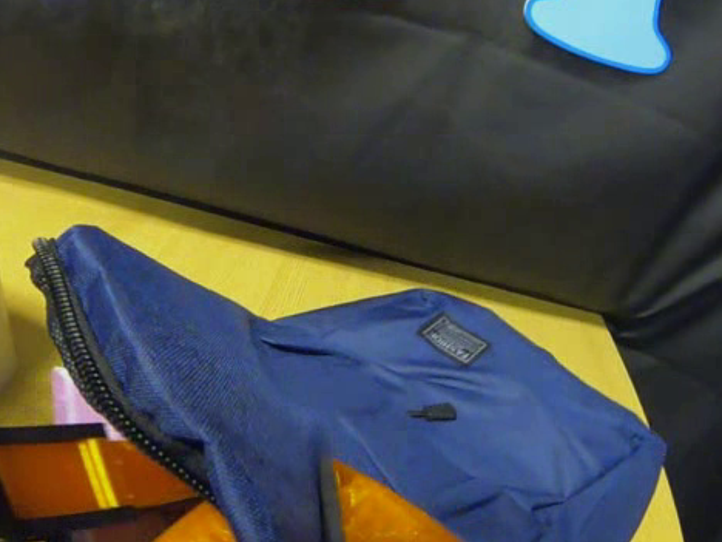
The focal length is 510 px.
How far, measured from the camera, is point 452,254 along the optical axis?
591 mm

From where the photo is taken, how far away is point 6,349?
0.323 meters

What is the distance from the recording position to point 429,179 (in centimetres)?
52.6

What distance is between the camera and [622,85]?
43.1cm

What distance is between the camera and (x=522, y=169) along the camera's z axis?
505 mm

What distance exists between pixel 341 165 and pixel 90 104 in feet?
1.018

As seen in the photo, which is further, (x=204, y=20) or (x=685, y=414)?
(x=685, y=414)

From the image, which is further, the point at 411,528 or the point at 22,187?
the point at 22,187

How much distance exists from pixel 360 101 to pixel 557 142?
0.213 metres

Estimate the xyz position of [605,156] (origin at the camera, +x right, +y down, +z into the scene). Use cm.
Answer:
(27.0, -13.8, 48.3)

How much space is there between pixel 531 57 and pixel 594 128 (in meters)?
0.110

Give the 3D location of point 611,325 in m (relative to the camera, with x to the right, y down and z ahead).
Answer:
(0.360, 0.088, 0.643)

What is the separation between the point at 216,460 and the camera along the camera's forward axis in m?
0.120

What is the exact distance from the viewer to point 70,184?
1.979 ft

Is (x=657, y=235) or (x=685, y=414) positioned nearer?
(x=657, y=235)

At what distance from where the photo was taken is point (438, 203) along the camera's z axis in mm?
544

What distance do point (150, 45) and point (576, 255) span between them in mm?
558

